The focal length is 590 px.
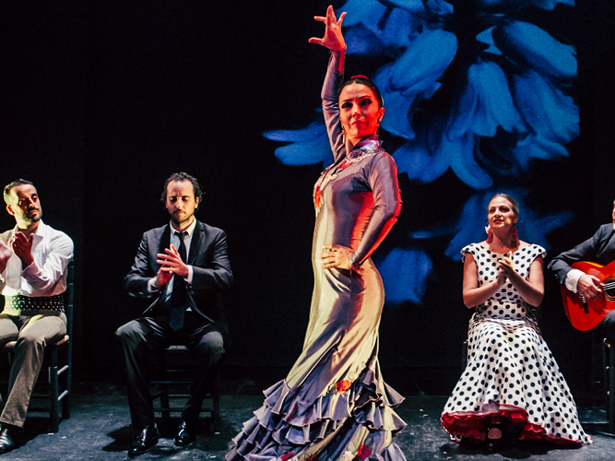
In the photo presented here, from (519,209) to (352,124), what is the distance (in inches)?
95.6

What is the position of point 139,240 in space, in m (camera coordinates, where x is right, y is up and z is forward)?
(-1.38, -0.08, 5.11)

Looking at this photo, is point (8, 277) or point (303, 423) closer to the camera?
point (303, 423)

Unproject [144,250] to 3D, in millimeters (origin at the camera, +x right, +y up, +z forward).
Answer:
(-1042, -128, 3974)

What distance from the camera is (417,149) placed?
16.0ft

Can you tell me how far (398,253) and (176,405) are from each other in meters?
2.07

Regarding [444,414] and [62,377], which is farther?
[62,377]

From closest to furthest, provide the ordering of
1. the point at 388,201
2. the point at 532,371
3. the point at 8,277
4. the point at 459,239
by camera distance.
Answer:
the point at 388,201 → the point at 532,371 → the point at 8,277 → the point at 459,239

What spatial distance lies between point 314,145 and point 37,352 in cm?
251

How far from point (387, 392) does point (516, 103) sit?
2.89 meters

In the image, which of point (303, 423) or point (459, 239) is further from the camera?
point (459, 239)

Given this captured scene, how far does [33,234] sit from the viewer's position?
407cm

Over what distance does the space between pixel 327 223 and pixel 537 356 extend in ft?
5.02

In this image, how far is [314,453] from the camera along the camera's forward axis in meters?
2.84

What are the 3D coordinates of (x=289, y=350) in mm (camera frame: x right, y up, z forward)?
(-146, -1016, 5025)

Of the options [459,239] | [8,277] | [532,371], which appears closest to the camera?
[532,371]

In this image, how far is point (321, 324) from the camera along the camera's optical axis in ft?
9.55

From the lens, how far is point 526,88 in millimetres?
4759

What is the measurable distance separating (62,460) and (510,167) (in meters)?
3.78

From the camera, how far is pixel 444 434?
140 inches

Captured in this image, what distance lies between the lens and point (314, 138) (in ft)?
16.3

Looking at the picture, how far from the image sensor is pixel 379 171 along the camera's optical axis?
2.85 meters

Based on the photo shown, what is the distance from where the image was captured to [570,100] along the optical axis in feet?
15.5
